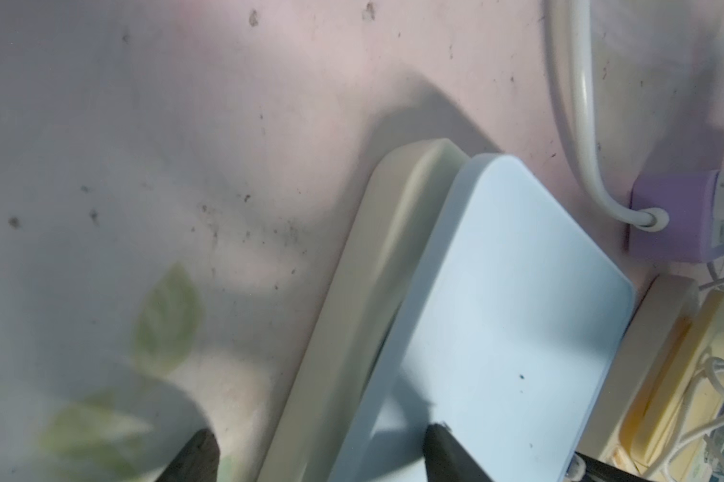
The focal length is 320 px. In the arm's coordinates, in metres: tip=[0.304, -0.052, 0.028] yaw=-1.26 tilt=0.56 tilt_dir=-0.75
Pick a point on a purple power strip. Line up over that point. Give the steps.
Purple power strip: at (699, 237)
Spot straight below the gripper: (319, 431)
Error right in the picture ≈ 0.228 m
Error up in the picture ≈ 0.039 m
Picture right, in the arm's axes = (cos(yaw), sin(yaw)) = (cos(-1.26), sin(-1.26)) = (0.306, -0.952)
Picture up, in the arm's axes = (-sin(yaw), cos(yaw)) = (0.952, 0.306)
Move = error right × picture right + error up × picture up = 0.228 × (0.306, -0.952) + 0.039 × (0.952, 0.306) = (0.107, -0.205) m
New position = tip + move = (0.304, -0.052) + (0.107, -0.205) = (0.411, -0.257) m
Length of the move = √(0.107² + (-0.205)²) = 0.231 m
Lined up to begin with (within 0.02 m)? 0.231 ≥ 0.02, so no
